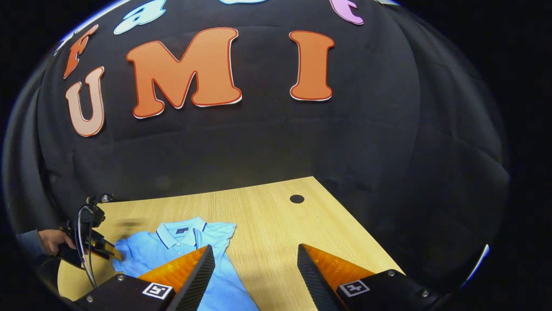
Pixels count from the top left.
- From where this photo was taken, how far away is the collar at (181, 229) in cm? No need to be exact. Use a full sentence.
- The picture puts the collar at (181, 229) at a depth of 42 cm.
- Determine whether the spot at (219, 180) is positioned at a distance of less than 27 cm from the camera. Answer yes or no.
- No
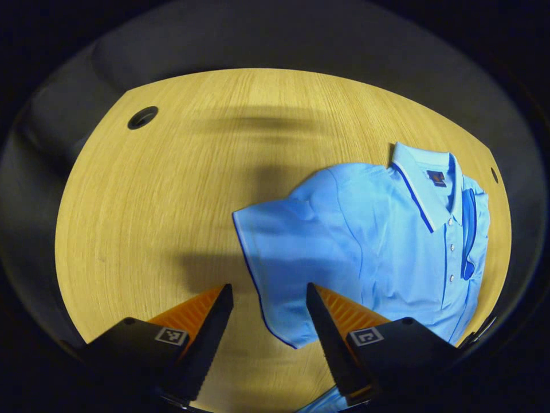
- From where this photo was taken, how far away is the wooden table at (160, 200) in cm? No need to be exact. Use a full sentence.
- The picture puts the wooden table at (160, 200) at a depth of 16 cm.
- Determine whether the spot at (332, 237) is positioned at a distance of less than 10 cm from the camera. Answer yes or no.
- No
